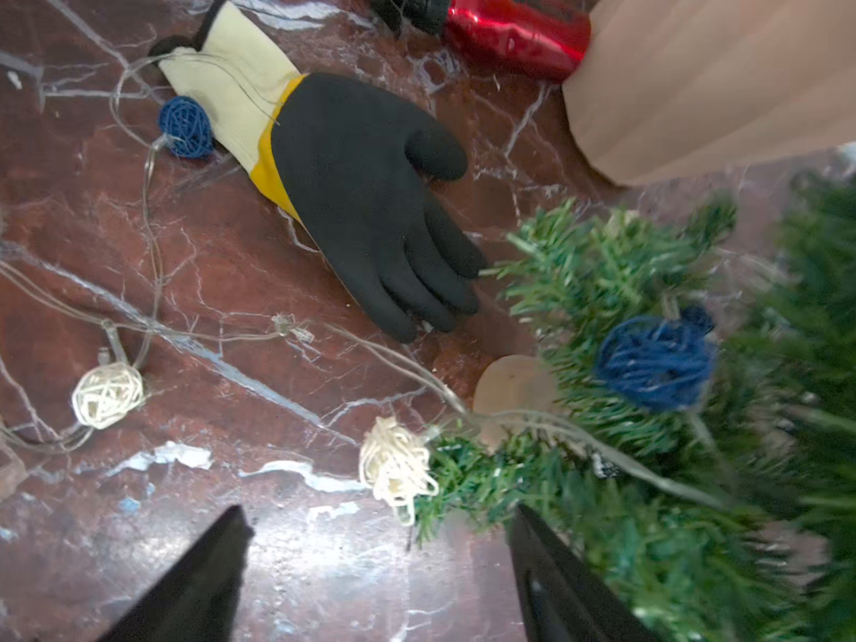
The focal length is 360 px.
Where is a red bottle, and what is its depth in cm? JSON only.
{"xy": [530, 36], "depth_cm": 26.9}
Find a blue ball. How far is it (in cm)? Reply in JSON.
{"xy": [184, 123], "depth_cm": 20.0}
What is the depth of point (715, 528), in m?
0.125
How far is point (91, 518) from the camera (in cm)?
20.3
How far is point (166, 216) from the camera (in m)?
0.219
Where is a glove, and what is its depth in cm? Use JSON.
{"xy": [331, 143], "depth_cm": 22.4}
